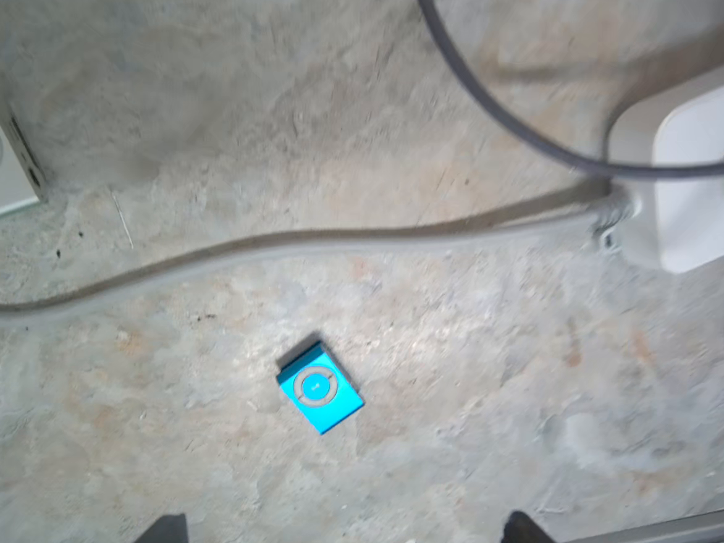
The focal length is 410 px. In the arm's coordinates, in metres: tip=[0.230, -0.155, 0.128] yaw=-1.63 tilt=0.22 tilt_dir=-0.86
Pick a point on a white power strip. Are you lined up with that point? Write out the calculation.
White power strip: pixel (700, 123)
Where the gripper would land: (307, 323)
Gap right in the picture: about 0.164 m
Gap up in the picture: about 0.087 m
Picture right, in the arm's axes = (cos(yaw), sin(yaw)) = (cos(-1.63), sin(-1.63)) = (-0.059, -0.998)
Picture up, in the arm's axes = (-sin(yaw), cos(yaw)) = (0.998, -0.059)
Move = gap right * picture right + gap up * picture up = 0.164 * (-0.059, -0.998) + 0.087 * (0.998, -0.059) = (0.077, -0.169) m
Target = tip + move = (0.230, -0.155) + (0.077, -0.169) = (0.307, -0.324) m
Distance to move = sqrt(0.077^2 + (-0.169)^2) = 0.186 m
Lined up (within 0.02 m)? 0.186 >= 0.02, so no
